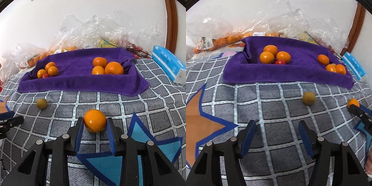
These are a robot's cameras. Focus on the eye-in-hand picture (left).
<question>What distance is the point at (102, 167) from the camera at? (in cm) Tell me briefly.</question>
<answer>Looking through the camera, the point at (102, 167) is about 7.9 centimetres away.</answer>
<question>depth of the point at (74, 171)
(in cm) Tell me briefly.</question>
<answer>From where the picture was taken, the point at (74, 171) is about 7.6 centimetres away.</answer>
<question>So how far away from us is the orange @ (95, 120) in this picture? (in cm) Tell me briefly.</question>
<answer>The orange @ (95, 120) sits 10.5 centimetres from the camera.</answer>
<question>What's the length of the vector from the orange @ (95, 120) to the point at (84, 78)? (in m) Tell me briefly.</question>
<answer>The point at (84, 78) lies at a distance from the orange @ (95, 120) of about 0.098 metres.</answer>
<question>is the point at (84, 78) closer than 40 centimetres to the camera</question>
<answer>yep</answer>
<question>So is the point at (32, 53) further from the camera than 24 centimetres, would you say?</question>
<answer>yep</answer>
